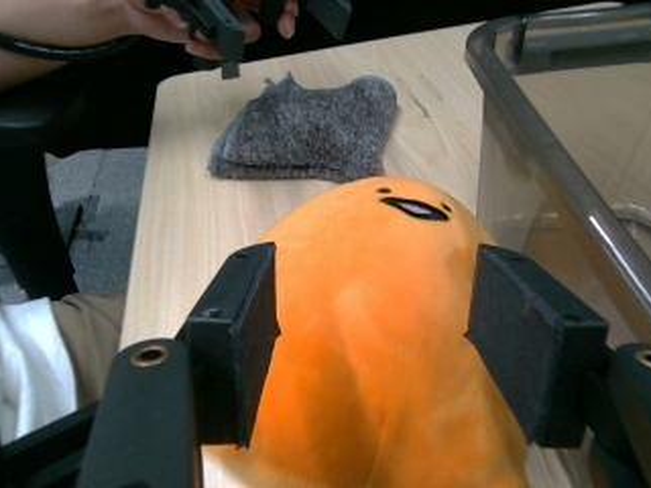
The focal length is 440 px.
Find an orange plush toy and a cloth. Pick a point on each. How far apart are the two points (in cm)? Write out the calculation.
Orange plush toy: at (383, 413), depth ~ 13.1 cm
Cloth: at (306, 133), depth ~ 34.4 cm
Gap across the image ~ 14.1 cm
Depth gap = 34.4 - 13.1 = 21.3 cm
Distance = sqrt(gap across the image**2 + depth gap**2) = sqrt(14.1**2 + 21.3**2) = 25.5 cm
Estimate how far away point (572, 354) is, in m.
0.070
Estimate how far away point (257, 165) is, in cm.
35.7
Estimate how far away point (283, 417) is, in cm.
13.3
